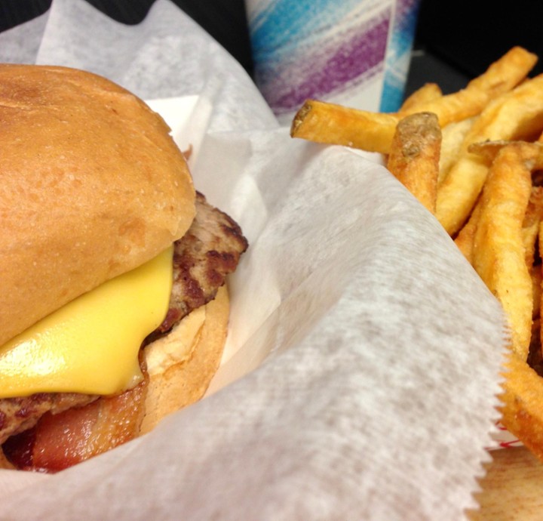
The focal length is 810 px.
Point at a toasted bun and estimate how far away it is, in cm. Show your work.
Location: (185, 360)
Edge pixels: (142, 433), (226, 289)
Apparent span = √((226 - 142)² + (433 - 289)²) = 167 px
Actual span ≈ 5.4 cm
Distance from the camera = focal length × actual span / apparent span = 810 × 5.4 / 167 = 26.2 cm
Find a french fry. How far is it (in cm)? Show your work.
Location: (481, 87)
Edge pixels: (400, 115), (535, 56)
Apparent span = √((535 - 400)² + (115 - 56)²) = 147 px
Actual span ≈ 5.5 cm
Distance from the camera = focal length × actual span / apparent span = 810 × 5.5 / 147 = 30.3 cm
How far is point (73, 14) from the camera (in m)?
0.355
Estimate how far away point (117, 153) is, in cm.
24.8
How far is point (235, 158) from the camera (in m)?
0.311
